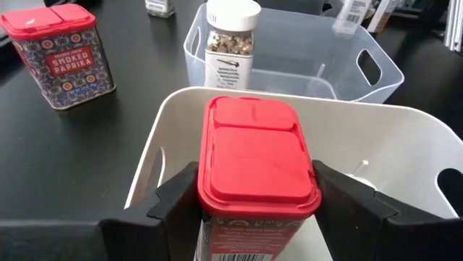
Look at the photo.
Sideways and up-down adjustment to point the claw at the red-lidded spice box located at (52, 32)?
16.3 cm to the left, 6.8 cm up.

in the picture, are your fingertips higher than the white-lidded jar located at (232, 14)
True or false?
False.

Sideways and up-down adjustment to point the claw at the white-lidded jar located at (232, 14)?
1.1 cm to the left, 8.0 cm up.

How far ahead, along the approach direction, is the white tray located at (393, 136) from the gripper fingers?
Around 8.0 cm.

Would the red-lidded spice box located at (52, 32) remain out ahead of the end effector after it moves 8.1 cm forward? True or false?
True.

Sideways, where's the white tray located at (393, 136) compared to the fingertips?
11.9 cm to the right.

